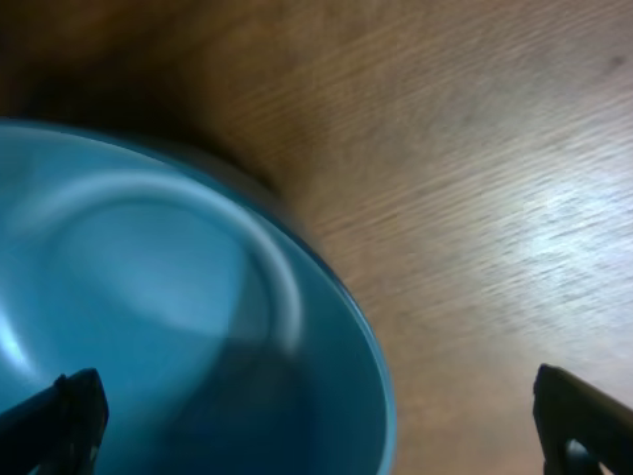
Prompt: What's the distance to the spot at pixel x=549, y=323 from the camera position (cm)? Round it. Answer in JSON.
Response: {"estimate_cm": 18}

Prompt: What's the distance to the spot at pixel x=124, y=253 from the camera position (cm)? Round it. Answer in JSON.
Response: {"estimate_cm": 16}

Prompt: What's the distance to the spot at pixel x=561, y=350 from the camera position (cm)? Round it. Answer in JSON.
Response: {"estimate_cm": 18}

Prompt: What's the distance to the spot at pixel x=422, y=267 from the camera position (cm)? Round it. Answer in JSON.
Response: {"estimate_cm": 17}

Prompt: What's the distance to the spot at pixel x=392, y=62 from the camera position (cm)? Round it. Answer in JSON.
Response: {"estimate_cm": 14}

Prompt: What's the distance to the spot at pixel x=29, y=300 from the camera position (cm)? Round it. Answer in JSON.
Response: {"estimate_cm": 17}

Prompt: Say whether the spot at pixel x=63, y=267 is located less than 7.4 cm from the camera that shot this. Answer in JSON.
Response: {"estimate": false}

